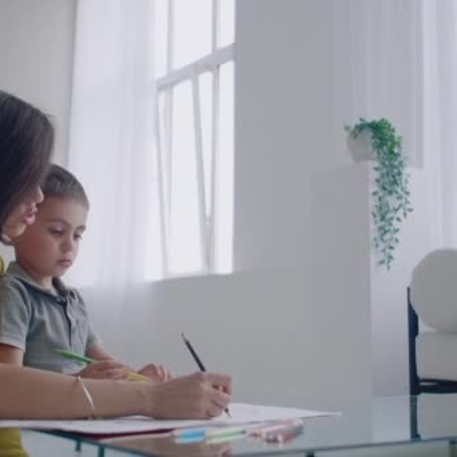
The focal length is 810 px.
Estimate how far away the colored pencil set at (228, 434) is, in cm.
79.2
